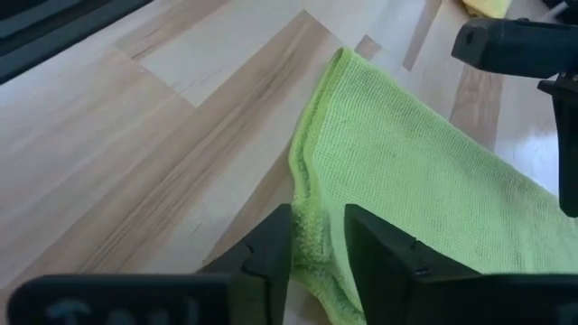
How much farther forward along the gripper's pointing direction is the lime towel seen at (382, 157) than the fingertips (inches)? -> 2.5
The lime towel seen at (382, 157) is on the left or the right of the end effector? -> right
